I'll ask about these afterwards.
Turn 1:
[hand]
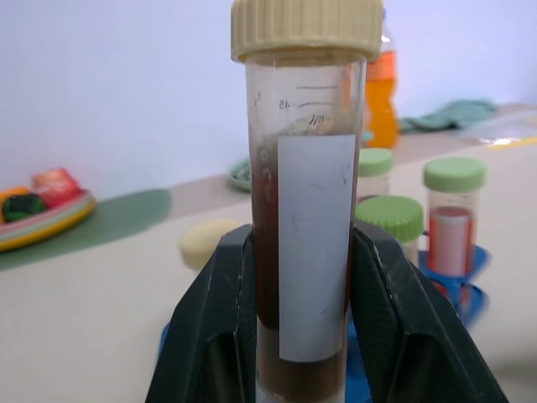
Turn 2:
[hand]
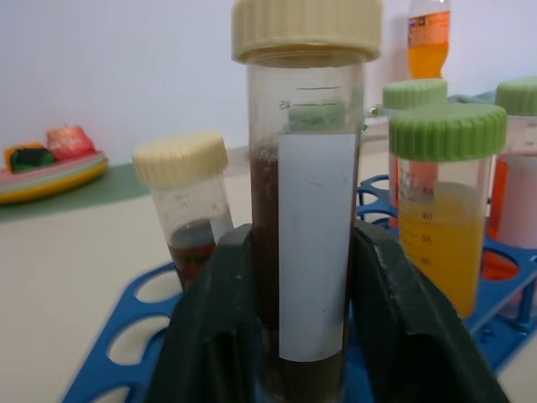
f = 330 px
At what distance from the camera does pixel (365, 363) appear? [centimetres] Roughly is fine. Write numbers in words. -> eight centimetres
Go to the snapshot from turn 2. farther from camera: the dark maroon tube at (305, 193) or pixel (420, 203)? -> pixel (420, 203)
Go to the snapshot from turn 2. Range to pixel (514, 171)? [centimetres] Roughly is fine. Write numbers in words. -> fifteen centimetres
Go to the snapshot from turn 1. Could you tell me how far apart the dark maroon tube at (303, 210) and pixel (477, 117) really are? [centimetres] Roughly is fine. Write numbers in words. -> seventy-seven centimetres
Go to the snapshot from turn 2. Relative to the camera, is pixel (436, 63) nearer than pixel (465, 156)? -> no
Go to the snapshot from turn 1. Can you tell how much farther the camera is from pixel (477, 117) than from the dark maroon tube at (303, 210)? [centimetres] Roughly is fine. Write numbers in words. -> sixty-one centimetres
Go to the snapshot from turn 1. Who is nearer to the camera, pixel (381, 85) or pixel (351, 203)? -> pixel (351, 203)
